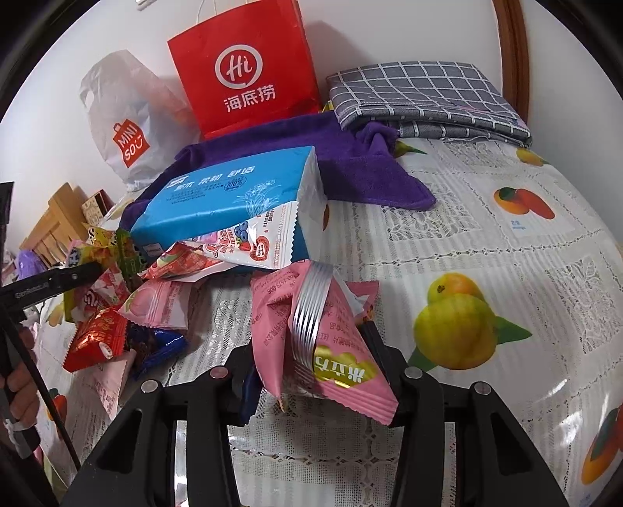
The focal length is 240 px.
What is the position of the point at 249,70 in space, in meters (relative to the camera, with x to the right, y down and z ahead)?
(-0.109, -0.319, 0.285)

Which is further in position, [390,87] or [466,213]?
[390,87]

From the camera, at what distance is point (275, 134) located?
35.7 centimetres

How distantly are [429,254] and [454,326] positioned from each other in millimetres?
57

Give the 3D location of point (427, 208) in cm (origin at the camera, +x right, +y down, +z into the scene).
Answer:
(9.3, -4.8, 18.3)

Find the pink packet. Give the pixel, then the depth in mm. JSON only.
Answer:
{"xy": [315, 332], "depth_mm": 75}

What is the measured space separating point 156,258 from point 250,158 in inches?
4.65

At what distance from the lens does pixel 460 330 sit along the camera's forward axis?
0.11 metres

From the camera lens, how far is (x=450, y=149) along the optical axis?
260 mm

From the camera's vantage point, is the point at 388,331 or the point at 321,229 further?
the point at 321,229

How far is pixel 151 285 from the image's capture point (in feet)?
0.47

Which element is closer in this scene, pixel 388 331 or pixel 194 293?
pixel 388 331

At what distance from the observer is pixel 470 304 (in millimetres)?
122

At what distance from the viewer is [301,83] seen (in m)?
0.31

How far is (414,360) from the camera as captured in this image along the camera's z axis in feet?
0.36

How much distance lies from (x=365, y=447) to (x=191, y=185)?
211mm

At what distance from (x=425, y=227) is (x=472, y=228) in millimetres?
42

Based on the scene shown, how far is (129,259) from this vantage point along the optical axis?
0.16 meters
